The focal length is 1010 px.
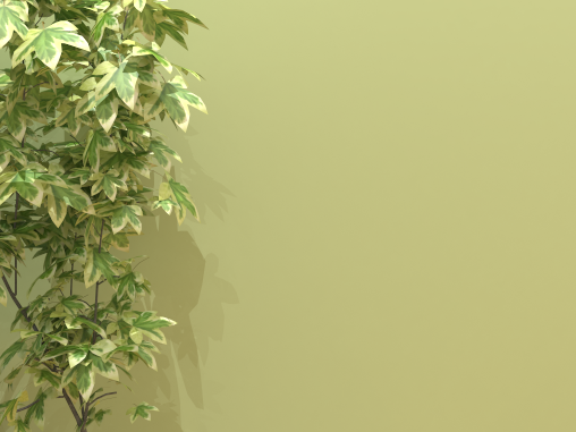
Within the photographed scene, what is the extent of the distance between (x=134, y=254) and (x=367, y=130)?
683 millimetres

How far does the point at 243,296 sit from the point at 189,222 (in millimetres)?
240

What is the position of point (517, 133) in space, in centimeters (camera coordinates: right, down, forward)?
(62, -22, 272)

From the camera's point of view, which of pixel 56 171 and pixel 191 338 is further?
pixel 191 338

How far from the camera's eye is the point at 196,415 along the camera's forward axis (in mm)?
2636

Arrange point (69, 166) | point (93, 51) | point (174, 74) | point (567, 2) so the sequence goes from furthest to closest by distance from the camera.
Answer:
point (567, 2) → point (174, 74) → point (69, 166) → point (93, 51)

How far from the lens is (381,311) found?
2706mm

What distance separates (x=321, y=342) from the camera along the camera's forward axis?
268 centimetres

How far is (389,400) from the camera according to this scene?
2745 millimetres

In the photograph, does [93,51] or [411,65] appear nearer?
[93,51]

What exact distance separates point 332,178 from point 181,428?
2.52 ft

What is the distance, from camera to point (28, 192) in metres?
1.90

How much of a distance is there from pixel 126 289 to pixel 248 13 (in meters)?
0.82

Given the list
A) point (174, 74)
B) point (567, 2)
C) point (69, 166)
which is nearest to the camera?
point (69, 166)

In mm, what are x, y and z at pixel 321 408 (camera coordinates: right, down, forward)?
(91, 523, 2707)

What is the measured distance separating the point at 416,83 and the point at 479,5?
0.26 meters

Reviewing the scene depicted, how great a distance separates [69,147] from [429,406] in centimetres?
125

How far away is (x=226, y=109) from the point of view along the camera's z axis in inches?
100

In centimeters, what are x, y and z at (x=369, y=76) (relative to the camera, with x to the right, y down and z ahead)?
(21, -36, 262)

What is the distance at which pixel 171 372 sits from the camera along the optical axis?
2607mm

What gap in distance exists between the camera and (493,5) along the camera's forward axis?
8.73ft

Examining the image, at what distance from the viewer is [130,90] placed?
6.24 ft

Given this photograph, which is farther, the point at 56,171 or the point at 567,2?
the point at 567,2
